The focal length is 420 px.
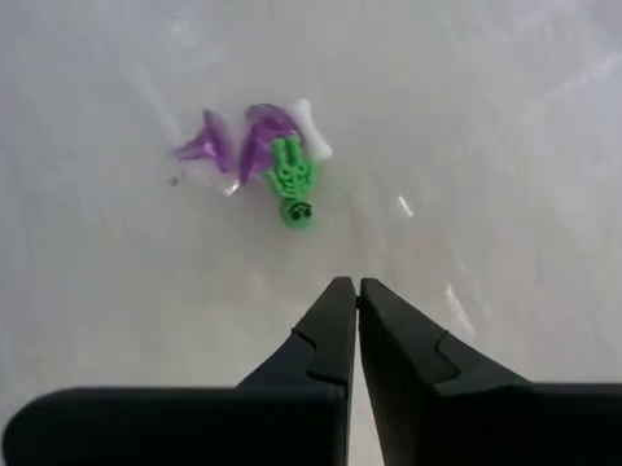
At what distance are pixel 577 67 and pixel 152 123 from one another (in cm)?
17.1

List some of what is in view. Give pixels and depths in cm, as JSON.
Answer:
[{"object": "green skeleton", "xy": [292, 190], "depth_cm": 15.8}]

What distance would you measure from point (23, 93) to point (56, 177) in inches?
1.35

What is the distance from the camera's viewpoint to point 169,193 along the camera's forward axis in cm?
16.9

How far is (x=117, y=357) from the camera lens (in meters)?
0.174

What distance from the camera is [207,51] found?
0.164 metres

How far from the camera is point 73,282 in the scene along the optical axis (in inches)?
6.75

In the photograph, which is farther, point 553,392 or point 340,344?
point 340,344

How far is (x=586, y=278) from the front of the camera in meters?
0.172

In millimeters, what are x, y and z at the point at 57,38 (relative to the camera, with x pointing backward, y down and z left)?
(-163, -75, 98)

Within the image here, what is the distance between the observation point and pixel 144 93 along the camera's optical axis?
165 millimetres

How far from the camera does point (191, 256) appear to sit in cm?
17.1

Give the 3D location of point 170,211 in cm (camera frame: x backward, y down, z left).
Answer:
(-16.9, -0.9, 5.6)

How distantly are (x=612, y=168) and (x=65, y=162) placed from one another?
221mm

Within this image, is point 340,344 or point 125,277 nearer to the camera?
point 340,344

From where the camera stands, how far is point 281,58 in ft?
0.539

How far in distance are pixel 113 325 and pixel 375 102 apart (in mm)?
138
